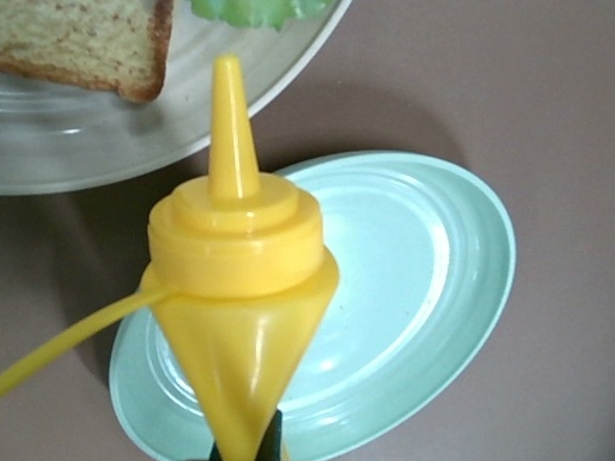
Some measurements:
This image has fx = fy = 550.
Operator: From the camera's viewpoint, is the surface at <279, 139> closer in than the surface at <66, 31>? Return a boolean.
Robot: False
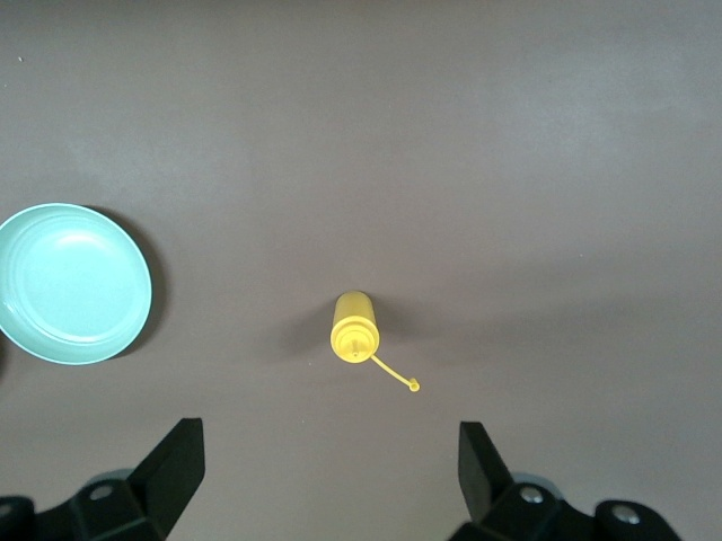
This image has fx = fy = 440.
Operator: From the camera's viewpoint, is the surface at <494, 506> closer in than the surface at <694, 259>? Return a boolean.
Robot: True
